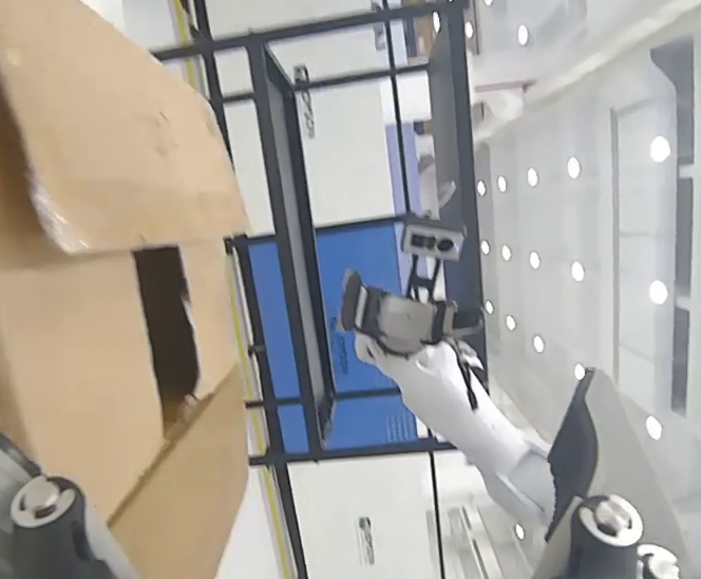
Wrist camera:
Query: What's the camera's distance to the surface at (499,552)? (Unit: metres) Return JSON.
Result: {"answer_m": 4.70}
Query: In this picture, how far from the camera is the surface at (611,474)? (Unit: metres) Return JSON.
Result: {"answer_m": 0.09}
Query: Distance from the surface at (499,552) to the surface at (513,301)? (Unit: metres) Return JSON.
Result: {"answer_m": 3.12}
Query: How far away does the surface at (537,55) sit from the point where this was shot? (Unit: metres) Return JSON.
Result: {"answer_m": 5.40}
Query: how far between the surface at (611,474) and the surface at (346,314)
(Unit: metres) Return JSON.
Result: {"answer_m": 0.41}
